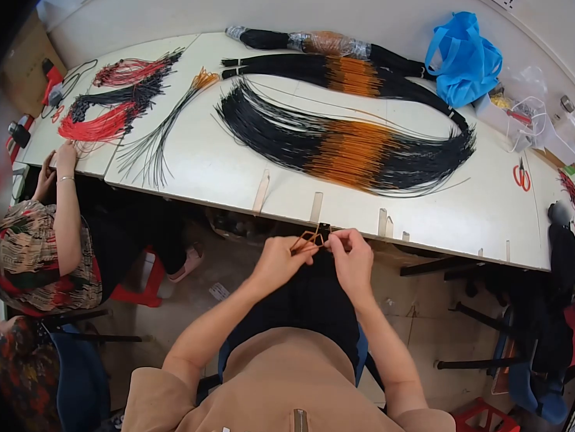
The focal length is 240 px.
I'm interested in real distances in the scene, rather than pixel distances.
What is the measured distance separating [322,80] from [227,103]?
0.768ft

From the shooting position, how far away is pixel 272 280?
35.4cm

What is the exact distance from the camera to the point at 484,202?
0.422 metres

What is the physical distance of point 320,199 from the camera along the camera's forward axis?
0.430m

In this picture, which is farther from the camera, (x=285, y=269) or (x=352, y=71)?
(x=352, y=71)

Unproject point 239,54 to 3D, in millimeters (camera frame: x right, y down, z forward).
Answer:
(-161, -462, 567)

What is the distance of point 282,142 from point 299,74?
0.210 m

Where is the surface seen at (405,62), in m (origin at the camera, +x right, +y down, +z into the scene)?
(0.323, -0.461, 0.531)

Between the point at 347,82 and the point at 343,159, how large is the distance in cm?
23.3

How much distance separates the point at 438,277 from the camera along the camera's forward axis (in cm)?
109.0

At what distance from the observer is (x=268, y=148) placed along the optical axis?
1.503ft

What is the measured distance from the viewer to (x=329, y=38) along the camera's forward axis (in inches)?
19.85

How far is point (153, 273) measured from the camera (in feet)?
3.280

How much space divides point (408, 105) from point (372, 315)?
50.6 centimetres

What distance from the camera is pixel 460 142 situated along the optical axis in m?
0.467

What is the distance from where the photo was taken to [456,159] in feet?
1.491

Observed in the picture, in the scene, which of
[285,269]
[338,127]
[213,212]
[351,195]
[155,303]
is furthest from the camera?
[155,303]

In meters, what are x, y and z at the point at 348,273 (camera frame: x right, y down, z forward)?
(0.093, 0.090, 0.354)

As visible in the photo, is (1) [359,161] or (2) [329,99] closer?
(1) [359,161]

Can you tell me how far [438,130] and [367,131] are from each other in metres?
0.208

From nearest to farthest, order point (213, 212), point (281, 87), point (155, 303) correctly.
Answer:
point (281, 87) → point (213, 212) → point (155, 303)

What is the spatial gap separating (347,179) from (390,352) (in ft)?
1.059

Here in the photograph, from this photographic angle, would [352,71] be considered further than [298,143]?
Yes
